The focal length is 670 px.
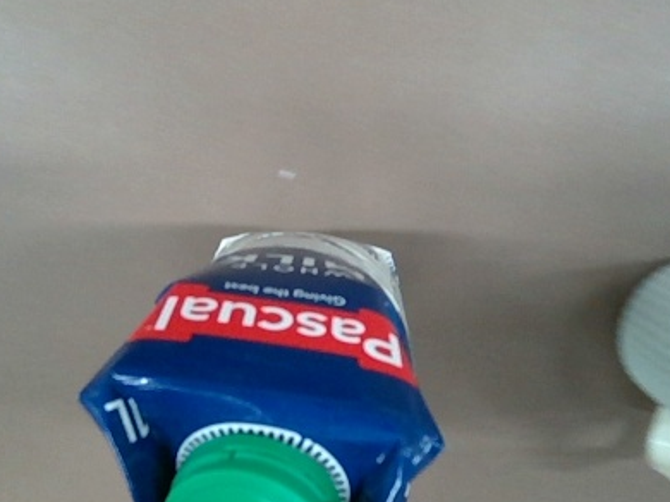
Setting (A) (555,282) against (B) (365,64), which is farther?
(A) (555,282)

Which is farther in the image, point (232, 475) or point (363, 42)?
point (363, 42)

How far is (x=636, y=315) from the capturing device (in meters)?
0.314

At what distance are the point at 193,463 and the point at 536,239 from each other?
0.245m

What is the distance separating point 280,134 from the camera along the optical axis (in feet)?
1.029

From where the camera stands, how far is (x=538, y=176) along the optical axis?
0.319 meters

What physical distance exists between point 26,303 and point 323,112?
175 millimetres

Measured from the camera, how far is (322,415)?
4.69 inches

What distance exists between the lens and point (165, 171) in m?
0.316

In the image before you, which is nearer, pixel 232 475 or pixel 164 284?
pixel 232 475

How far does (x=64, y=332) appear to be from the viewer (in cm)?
32.9

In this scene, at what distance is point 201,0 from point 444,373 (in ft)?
0.698

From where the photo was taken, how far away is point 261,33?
0.305m

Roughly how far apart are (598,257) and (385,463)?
241 mm

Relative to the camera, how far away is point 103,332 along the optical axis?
330 millimetres

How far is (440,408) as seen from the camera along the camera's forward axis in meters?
0.341

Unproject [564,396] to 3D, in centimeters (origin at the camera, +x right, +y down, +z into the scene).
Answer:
(11.7, 7.4, 34.0)

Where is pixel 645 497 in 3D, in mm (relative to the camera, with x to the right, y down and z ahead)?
(164, 130, 352)

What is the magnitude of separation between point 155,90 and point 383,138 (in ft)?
0.357

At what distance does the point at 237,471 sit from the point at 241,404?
12mm

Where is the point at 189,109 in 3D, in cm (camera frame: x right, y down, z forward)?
(-6.8, -6.6, 31.0)
